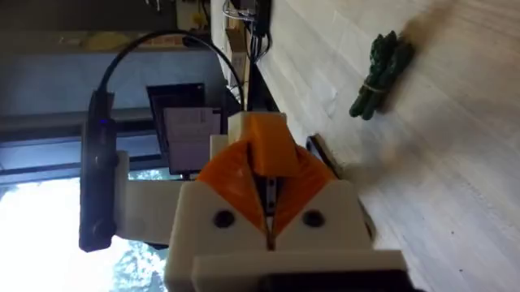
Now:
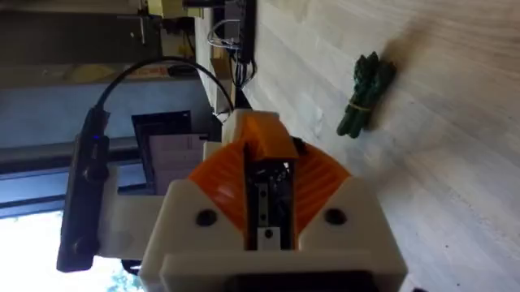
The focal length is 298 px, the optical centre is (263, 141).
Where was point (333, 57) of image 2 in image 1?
[350, 34]
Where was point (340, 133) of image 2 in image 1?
[352, 114]
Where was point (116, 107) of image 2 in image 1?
[131, 77]
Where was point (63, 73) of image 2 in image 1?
[80, 41]
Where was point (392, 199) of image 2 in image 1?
[401, 183]
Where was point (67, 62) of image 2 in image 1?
[82, 30]
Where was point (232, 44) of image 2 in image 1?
[248, 15]
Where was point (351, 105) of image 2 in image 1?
[365, 85]
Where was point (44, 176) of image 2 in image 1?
[64, 143]
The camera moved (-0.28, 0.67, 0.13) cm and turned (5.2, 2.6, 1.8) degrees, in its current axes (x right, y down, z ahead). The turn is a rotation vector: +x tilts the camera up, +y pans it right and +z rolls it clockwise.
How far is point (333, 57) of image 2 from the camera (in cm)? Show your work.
Same point in image 1: (350, 34)
Lens distortion: small
Corrected for the turn = (350, 34) rotated by (-5.2, -2.6, -1.8) degrees = (330, 62)
Shift in y = 62 − 57 = 5 px, too small to triangulate
Depth ≈ 38.7 cm
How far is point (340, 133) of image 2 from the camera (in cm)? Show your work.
Same point in image 1: (352, 114)
Lens distortion: small
Corrected for the turn = (352, 114) rotated by (-5.2, -2.6, -1.8) degrees = (337, 139)
Shift in y = 139 − 133 = 6 px, too small to triangulate
Depth ≈ 34.1 cm
